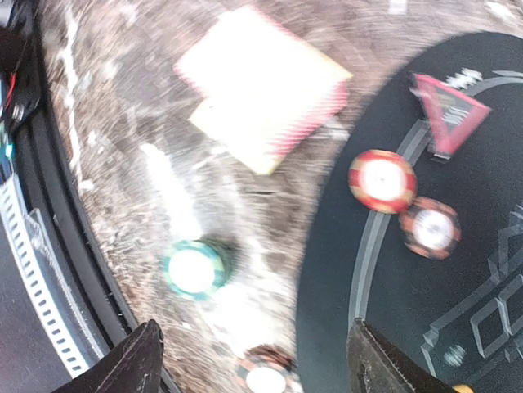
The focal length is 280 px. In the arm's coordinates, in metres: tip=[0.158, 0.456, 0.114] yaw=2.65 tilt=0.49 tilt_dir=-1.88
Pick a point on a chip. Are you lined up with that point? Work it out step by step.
Chip: at (382, 179)
Spot straight below the gripper: (269, 275)
Offset right in the image ≈ 0.076 m
Offset up in the image ≈ 0.066 m
Image right, in the arm's axes = (cos(yaw), sin(yaw)) = (cos(2.65), sin(2.65)) = (-0.882, 0.472)
Image up, in the arm's axes = (-sin(yaw), cos(yaw)) = (-0.472, -0.882)
Move = offset right · image right + offset up · image up = 0.076 · (-0.882, 0.472) + 0.066 · (-0.472, -0.882) = (-0.098, -0.022) m
Target = tip + move = (0.158, 0.456) + (-0.098, -0.022) = (0.060, 0.434) m
Length of the move = √((-0.098)² + (-0.022)²) = 0.100 m
Lined up (within 0.02 m)? 0.100 ≥ 0.02, so no
